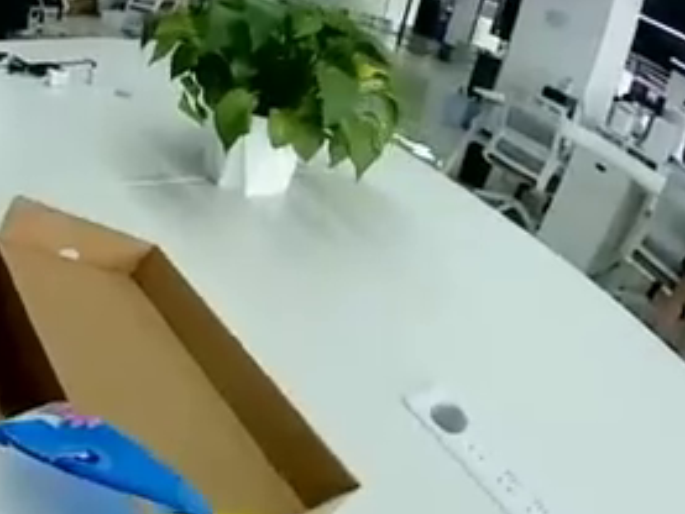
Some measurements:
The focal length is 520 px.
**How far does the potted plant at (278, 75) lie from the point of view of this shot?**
approximately 61.6 centimetres

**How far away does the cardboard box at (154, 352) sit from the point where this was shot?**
approximately 38.0 centimetres

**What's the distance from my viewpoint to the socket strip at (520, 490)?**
approximately 42.5 centimetres

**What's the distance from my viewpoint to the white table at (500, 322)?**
approximately 67.0 centimetres

